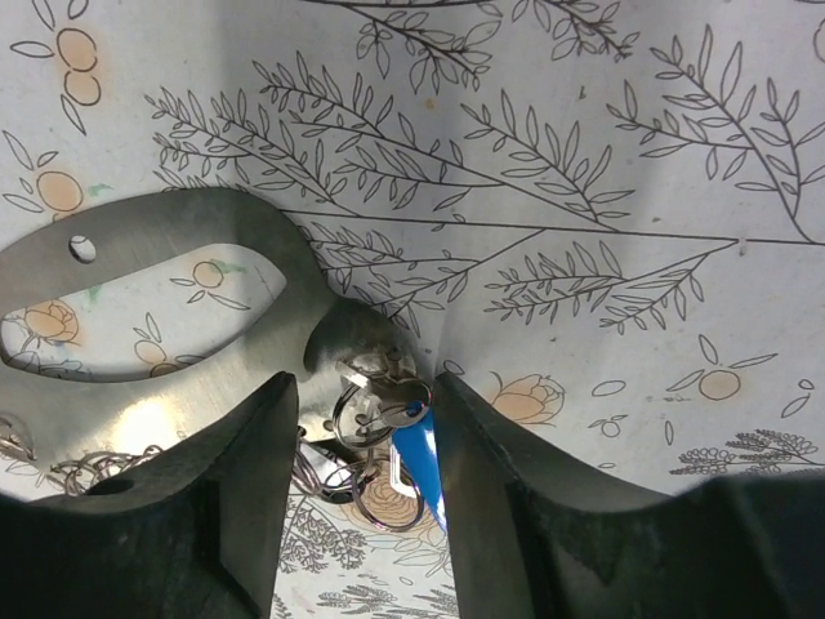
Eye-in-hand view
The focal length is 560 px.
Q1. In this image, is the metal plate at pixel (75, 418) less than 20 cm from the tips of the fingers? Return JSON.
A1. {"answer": true}

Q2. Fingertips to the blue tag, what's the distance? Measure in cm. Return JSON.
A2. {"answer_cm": 2.0}

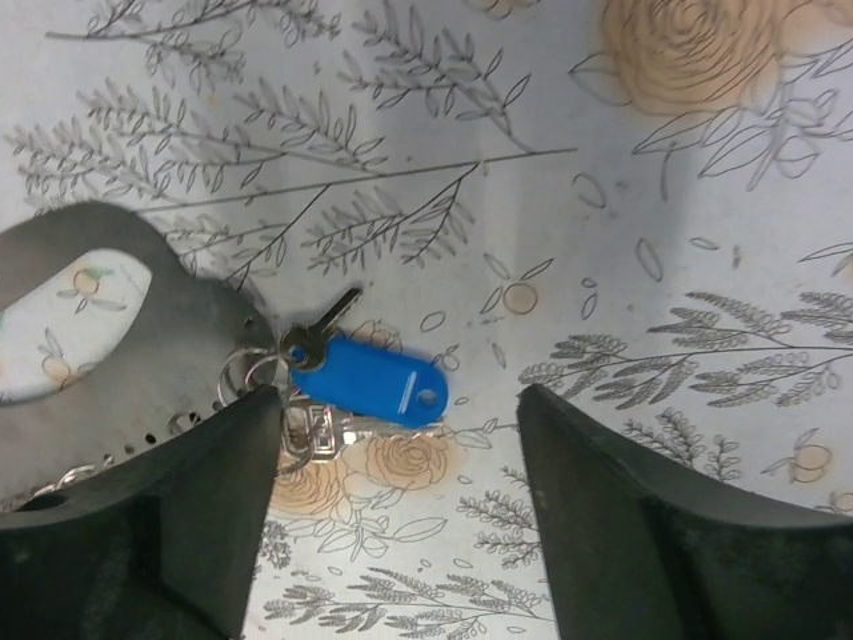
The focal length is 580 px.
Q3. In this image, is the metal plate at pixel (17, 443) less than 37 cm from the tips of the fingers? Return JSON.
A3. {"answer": true}

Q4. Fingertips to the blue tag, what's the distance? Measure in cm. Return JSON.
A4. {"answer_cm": 2.1}

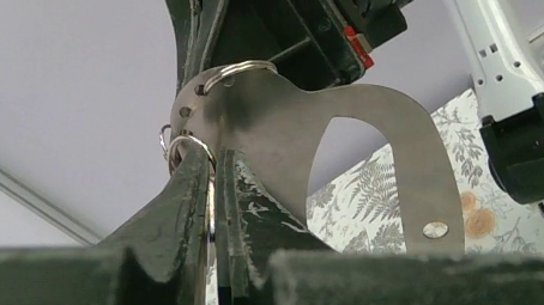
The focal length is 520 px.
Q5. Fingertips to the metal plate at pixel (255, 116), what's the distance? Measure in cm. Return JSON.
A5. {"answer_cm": 3.0}

